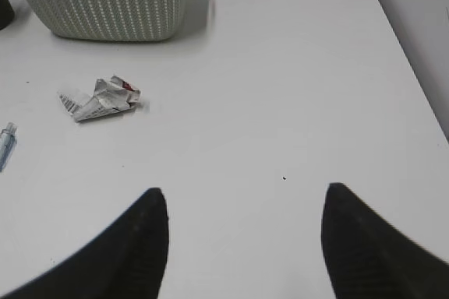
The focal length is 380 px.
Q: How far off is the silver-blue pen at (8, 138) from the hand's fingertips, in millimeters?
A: 376 millimeters
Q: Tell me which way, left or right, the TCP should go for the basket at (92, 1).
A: left
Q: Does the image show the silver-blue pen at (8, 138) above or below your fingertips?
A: above
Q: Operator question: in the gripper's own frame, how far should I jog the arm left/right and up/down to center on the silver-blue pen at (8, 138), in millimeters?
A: 243 millimeters left, 95 millimeters down
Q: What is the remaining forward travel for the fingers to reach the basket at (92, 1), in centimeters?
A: 38.0 centimeters
